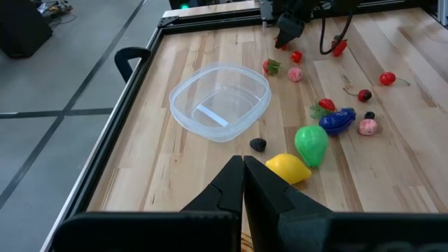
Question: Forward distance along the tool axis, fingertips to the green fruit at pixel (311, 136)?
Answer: Roughly 21.1 cm.

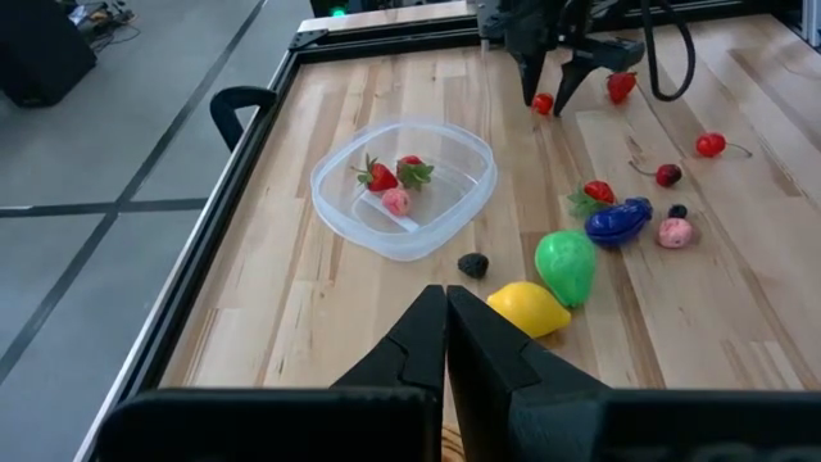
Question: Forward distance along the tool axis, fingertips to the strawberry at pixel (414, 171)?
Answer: Roughly 37.7 cm.

